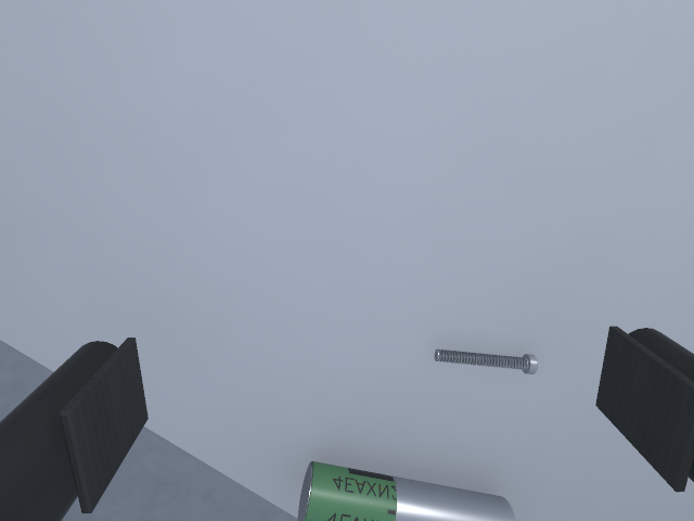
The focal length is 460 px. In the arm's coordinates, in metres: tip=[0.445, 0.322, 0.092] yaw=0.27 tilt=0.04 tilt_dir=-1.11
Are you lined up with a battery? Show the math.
Battery: at (390, 498)
Where the gripper would land: (364, 309)
Error right in the picture ≈ 0.008 m
Error up in the picture ≈ -0.059 m
Picture right, in the arm's axes = (cos(yaw), sin(yaw)) = (cos(0.27), sin(0.27)) = (0.964, 0.267)
Picture up, in the arm's axes = (-sin(yaw), cos(yaw)) = (-0.267, 0.964)
Move = error right × picture right + error up × picture up = 0.008 × (0.964, 0.267) + (-0.059) × (-0.267, 0.964) = (0.023, -0.055) m
Goal = tip + move = (0.445, 0.322) + (0.023, -0.055) = (0.468, 0.267) m
Length of the move = √(0.023² + (-0.055)²) = 0.060 m
Lined up (within 0.02 m)? 0.060 ≥ 0.02, so no
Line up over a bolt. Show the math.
Bolt: at (489, 359)
Where the gripper would land: (364, 309)
Error right in the picture ≈ 0.039 m
Error up in the picture ≈ -0.016 m
Picture right, in the arm's axes = (cos(yaw), sin(yaw)) = (cos(0.27), sin(0.27)) = (0.964, 0.267)
Picture up, in the arm's axes = (-sin(yaw), cos(yaw)) = (-0.267, 0.964)
Move = error right × picture right + error up × picture up = 0.039 × (0.964, 0.267) + (-0.016) × (-0.267, 0.964) = (0.042, -0.005) m
Goal = tip + move = (0.445, 0.322) + (0.042, -0.005) = (0.487, 0.317) m
Length of the move = √(0.042² + (-0.005)²) = 0.042 m
Lined up before the move (within 0.02 m)? 0.042 ≥ 0.02, so no
